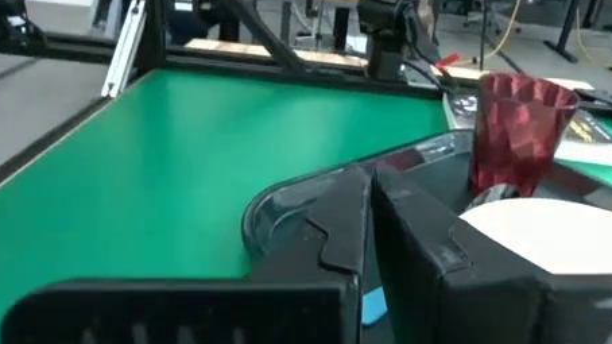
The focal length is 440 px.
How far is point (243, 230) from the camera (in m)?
0.34
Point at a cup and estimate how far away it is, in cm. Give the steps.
Position in the image: (521, 130)
Endpoints: (475, 134), (559, 145)
Size in pixels = √((559 - 475)² + (145 - 134)²) = 85 px
Real size ≈ 7.1 cm
Depth = focal length × real size / size in pixels = 440 × 7.1 / 85 = 36.8 cm
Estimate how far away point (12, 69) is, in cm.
258.7
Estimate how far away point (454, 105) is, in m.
0.59
